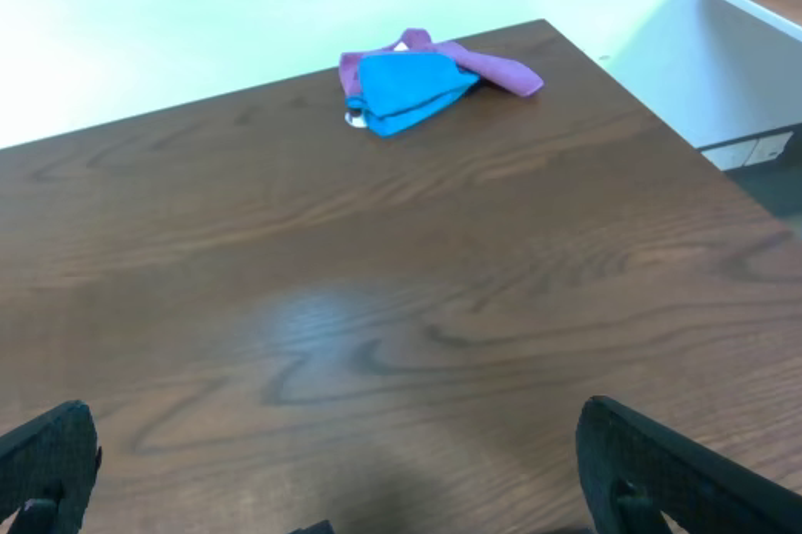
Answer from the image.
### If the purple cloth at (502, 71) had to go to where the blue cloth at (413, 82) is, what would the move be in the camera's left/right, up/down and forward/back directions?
left: 0.129 metres / down: 0.020 metres / back: 0.011 metres

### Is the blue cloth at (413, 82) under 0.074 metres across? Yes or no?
no

